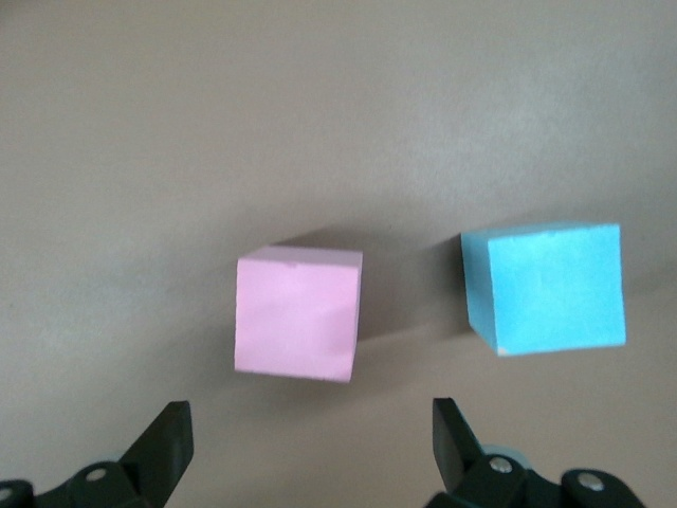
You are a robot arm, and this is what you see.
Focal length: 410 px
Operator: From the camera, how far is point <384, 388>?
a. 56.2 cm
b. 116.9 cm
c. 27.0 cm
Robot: c.
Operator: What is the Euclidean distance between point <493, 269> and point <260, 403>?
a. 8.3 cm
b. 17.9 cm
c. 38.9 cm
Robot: b.
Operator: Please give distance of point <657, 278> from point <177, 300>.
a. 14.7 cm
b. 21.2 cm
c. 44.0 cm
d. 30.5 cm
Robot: d.
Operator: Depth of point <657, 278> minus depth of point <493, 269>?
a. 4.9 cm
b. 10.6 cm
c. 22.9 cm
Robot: a.
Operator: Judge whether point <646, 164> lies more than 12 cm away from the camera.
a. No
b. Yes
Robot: b.
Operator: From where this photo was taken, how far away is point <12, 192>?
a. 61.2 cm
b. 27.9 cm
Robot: b.
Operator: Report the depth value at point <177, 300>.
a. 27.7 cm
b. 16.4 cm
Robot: a.
